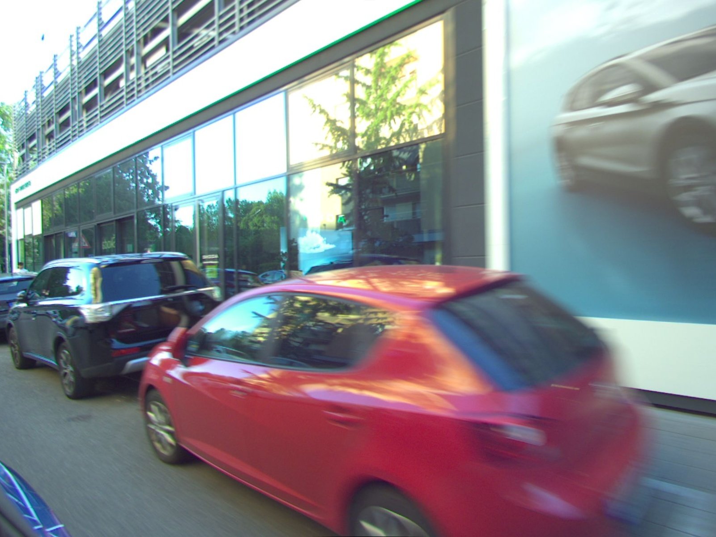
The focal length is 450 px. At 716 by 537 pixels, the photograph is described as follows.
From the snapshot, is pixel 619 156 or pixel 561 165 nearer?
pixel 619 156

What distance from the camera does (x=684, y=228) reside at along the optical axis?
3903 mm

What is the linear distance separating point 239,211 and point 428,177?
16.1m

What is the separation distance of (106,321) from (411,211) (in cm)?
2451

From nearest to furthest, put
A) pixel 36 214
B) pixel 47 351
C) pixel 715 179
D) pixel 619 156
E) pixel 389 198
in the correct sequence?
pixel 715 179 → pixel 619 156 → pixel 47 351 → pixel 36 214 → pixel 389 198

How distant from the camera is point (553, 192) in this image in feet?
15.4

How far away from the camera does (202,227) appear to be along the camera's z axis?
10.3 metres

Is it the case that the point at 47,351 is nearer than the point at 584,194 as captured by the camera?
No

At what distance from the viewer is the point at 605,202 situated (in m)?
4.35

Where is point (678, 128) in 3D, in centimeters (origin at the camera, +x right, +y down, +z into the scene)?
(287, -123, 391)

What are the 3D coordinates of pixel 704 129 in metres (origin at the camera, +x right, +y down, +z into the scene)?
(3.00, -1.17, 3.76)

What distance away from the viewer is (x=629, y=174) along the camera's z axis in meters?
4.18

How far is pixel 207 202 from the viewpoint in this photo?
10065 millimetres

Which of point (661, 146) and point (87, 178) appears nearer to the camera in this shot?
point (661, 146)

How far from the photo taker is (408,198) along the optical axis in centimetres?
2842

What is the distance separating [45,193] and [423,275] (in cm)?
2214

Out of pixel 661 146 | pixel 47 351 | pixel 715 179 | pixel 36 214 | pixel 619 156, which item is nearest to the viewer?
pixel 715 179

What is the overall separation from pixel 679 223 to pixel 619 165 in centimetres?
75

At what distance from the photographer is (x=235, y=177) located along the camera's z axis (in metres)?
9.21

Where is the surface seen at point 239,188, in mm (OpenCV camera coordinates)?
(-2368, -1570, 9029)

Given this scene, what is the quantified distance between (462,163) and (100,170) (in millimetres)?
13473

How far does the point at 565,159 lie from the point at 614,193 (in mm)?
633

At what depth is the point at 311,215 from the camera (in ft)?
125
